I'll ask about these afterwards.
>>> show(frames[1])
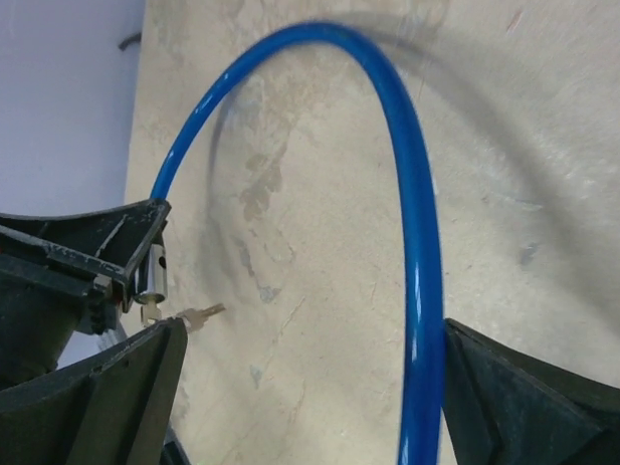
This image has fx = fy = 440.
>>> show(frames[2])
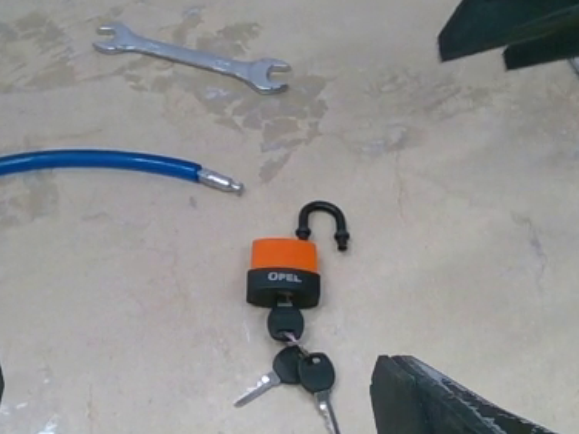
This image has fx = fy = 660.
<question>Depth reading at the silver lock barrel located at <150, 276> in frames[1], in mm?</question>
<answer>About 318 mm.</answer>
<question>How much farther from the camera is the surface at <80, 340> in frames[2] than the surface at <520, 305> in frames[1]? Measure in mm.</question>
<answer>226 mm.</answer>
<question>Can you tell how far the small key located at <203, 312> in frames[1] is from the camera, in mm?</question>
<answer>About 395 mm.</answer>
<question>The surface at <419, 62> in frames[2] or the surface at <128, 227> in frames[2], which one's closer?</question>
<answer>The surface at <128, 227> in frames[2].</answer>
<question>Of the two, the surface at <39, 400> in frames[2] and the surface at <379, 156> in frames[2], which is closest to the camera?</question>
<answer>The surface at <39, 400> in frames[2].</answer>
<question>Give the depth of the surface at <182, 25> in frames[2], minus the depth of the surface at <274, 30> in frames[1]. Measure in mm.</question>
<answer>283 mm.</answer>
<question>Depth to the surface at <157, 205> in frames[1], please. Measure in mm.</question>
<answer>About 338 mm.</answer>
